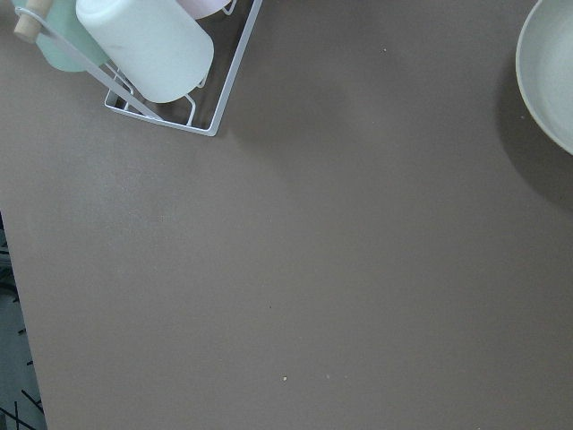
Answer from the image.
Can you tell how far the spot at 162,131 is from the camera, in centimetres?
approx. 43.2cm
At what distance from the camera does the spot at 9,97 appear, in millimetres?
approx. 488mm
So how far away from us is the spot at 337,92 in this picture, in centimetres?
approx. 39.7cm
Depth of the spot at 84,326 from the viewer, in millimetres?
approx. 411mm
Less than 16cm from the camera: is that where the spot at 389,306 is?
no
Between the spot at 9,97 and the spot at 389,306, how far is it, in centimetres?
approx. 48.6cm
